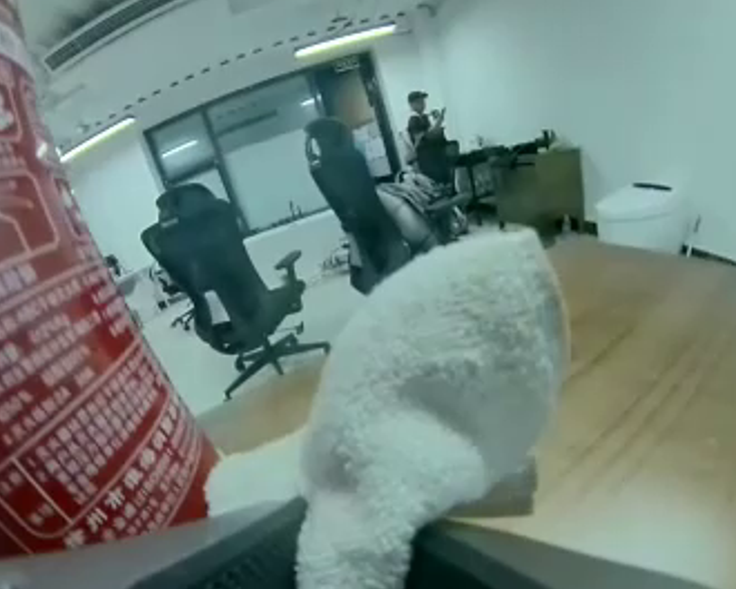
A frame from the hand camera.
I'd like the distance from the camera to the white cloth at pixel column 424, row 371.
Approx. 6.9 cm
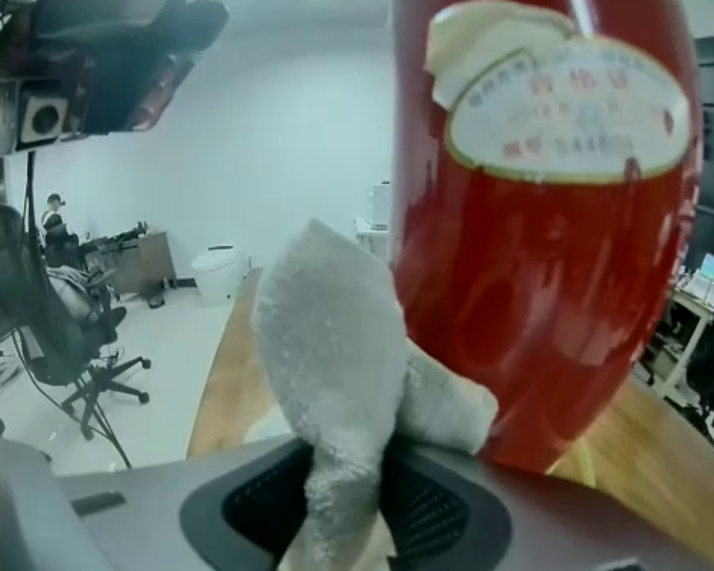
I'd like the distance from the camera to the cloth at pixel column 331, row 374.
Approx. 7.7 cm
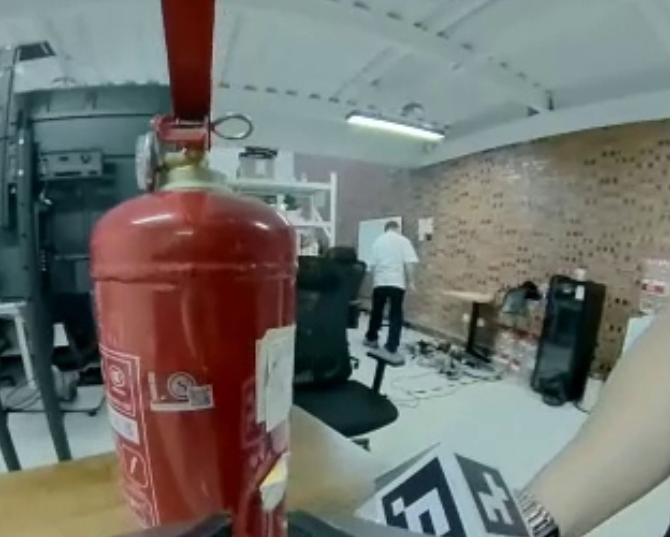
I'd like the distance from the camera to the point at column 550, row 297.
Approx. 277.8 cm
